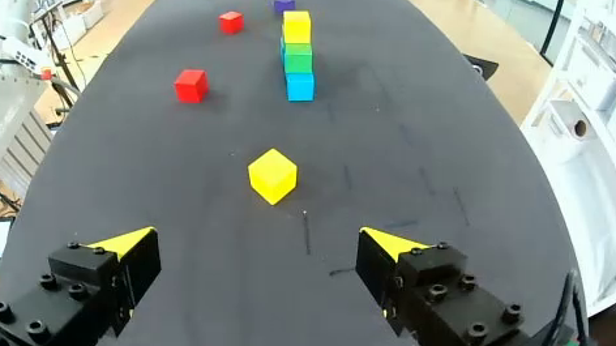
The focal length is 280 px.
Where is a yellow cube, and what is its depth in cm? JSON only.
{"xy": [273, 174], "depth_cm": 22.4}
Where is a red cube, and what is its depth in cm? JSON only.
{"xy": [191, 85], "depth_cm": 32.0}
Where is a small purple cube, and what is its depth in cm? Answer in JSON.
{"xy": [281, 4], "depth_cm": 49.9}
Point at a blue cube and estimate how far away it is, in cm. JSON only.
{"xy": [299, 82], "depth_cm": 31.5}
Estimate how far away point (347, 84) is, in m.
0.348
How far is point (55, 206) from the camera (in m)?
0.240
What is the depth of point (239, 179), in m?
0.259
